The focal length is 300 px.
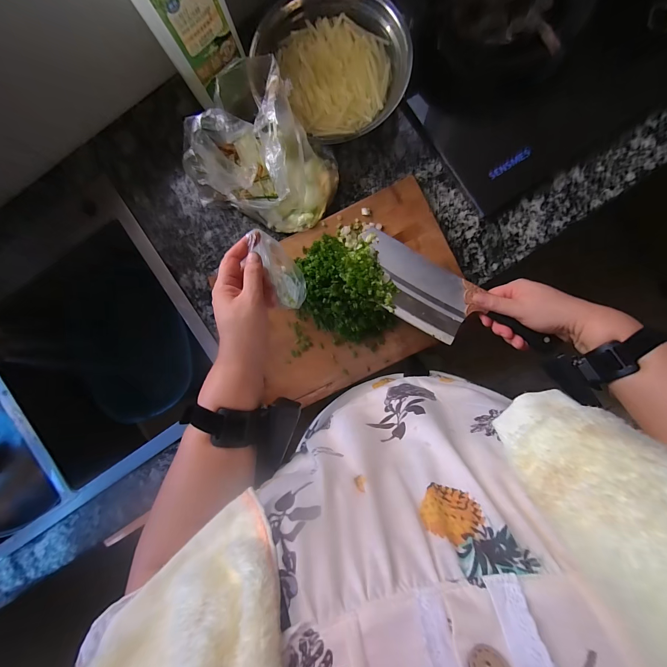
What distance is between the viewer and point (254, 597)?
5.57 inches

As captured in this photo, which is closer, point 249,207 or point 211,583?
point 211,583

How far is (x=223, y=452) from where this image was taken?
0.299 metres

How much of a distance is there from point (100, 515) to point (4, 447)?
27.9 cm

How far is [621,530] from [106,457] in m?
0.788

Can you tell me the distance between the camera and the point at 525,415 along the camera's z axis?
16.8cm

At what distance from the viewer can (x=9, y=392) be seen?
54.8 cm

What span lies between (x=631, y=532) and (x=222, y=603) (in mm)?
175

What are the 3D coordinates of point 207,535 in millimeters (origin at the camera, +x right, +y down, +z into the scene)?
(-82, 131, 197)

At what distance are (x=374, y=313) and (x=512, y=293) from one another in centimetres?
18.7

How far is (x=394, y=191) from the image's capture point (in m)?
0.482

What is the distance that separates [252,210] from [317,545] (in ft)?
1.454

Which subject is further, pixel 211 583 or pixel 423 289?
pixel 423 289

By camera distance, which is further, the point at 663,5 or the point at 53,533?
the point at 53,533

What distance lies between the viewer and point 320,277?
0.454 m

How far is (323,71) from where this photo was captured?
1.500ft

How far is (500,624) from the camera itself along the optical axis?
0.126m

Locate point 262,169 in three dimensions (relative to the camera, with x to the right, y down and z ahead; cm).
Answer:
(-10.3, -23.8, 44.1)

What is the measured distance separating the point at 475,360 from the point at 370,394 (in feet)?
3.396

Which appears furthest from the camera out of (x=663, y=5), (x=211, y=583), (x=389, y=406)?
(x=663, y=5)

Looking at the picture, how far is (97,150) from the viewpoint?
0.503 metres

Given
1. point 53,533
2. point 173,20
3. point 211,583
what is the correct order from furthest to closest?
point 53,533 → point 173,20 → point 211,583

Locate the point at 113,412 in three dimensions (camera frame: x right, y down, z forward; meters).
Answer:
(-0.462, 0.166, 0.637)
